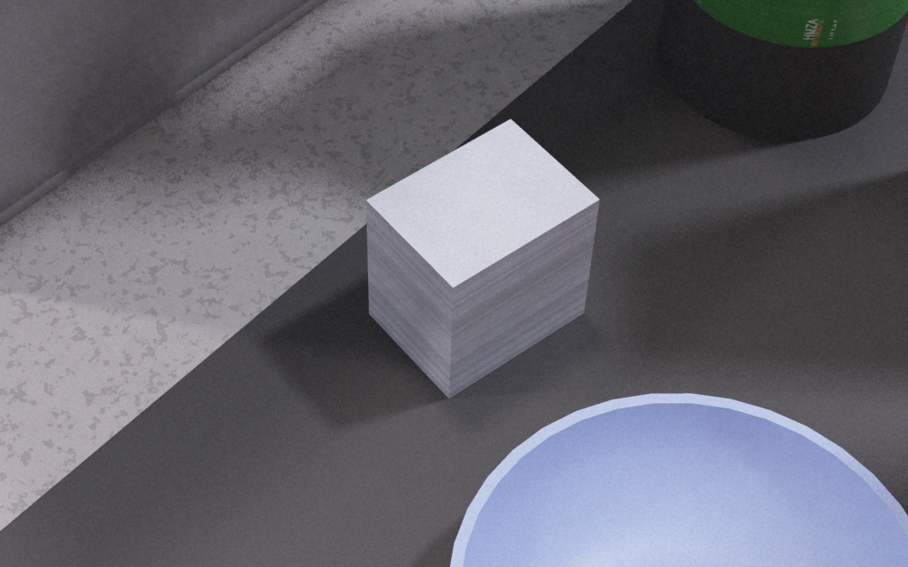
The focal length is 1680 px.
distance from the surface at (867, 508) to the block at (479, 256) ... 11.5 cm.
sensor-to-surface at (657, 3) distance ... 56.8 cm.
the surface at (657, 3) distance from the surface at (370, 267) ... 16.5 cm.
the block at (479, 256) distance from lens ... 43.3 cm.
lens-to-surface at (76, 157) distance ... 50.3 cm.
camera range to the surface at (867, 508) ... 41.5 cm.
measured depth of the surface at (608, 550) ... 43.0 cm.
